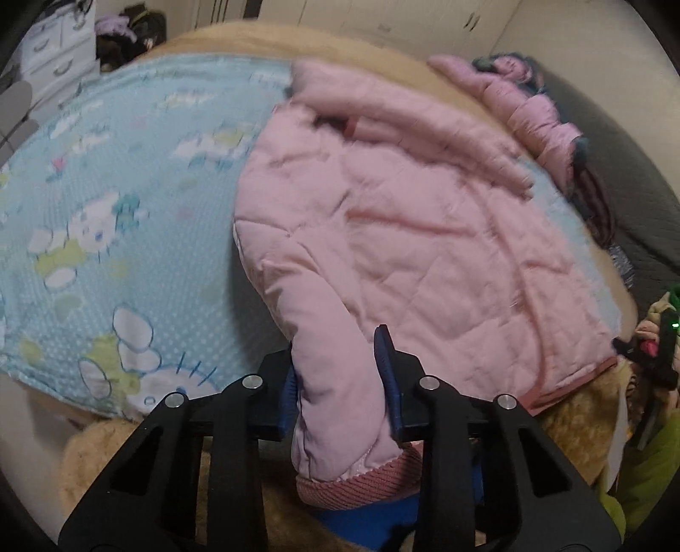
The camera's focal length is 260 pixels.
So which is further, the spot at (420, 218) or the spot at (230, 416)?
Answer: I think the spot at (420, 218).
Estimate the true distance between the spot at (394, 489) and the spot at (128, 184). Give it in centimetres. Round it.
Answer: Around 30 centimetres, point to point.
depth of the spot at (514, 178)
Give it in centimetres. Round it.
Answer: Estimated at 37 centimetres.
